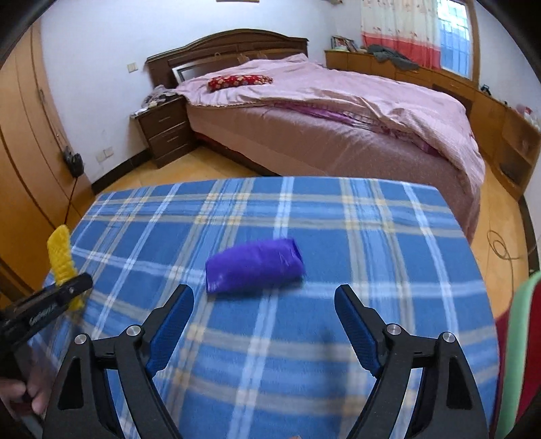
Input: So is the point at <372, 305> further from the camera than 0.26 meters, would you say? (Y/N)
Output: N
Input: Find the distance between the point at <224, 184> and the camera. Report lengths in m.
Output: 0.251 meters
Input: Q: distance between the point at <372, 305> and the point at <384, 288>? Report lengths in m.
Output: 0.019 meters
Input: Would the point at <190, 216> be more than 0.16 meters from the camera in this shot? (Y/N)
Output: Y
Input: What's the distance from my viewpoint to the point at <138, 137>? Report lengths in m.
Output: 1.492 meters
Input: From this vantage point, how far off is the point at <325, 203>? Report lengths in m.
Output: 0.207 meters
